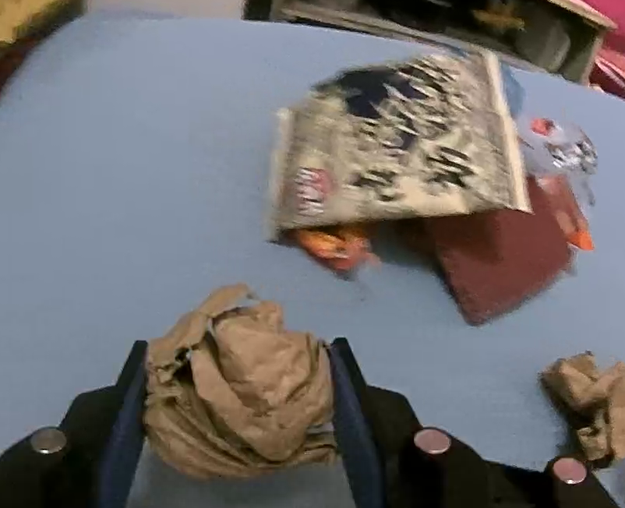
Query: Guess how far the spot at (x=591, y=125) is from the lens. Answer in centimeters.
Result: Around 43.5 cm.
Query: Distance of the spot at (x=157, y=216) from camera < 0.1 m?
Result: Nope.
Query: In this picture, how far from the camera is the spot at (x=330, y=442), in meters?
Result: Around 0.108 m.
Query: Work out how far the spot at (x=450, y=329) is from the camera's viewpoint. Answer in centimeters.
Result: Around 21.7 cm.
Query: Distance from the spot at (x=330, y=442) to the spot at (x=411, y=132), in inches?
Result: Around 5.9 in.
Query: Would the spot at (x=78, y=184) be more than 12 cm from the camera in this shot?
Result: Yep.
